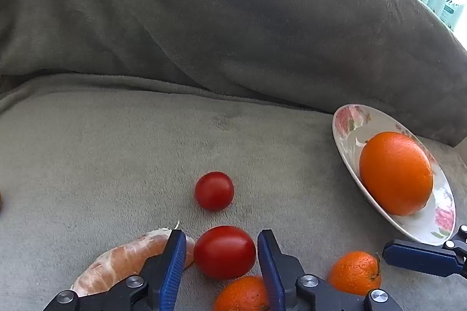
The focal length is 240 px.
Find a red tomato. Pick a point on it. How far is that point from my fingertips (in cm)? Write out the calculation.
Where the fingertips would meet: at (222, 237), depth ~ 13.1 cm
Red tomato: at (225, 250), depth ~ 11.6 cm
Forward = object depth - fingertip depth = 11.6 - 13.1 = -1.5 cm
Right of the fingertips ~ 0.2 cm
Down from the fingertips ~ 0.3 cm
Straight-line distance = sqrt(forward**2 + right**2 + down**2) = sqrt((-1.5)**2 + 0.2**2 + 0.3**2) = 1.5 cm
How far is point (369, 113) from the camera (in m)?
0.24
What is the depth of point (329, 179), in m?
0.19
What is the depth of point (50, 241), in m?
0.12
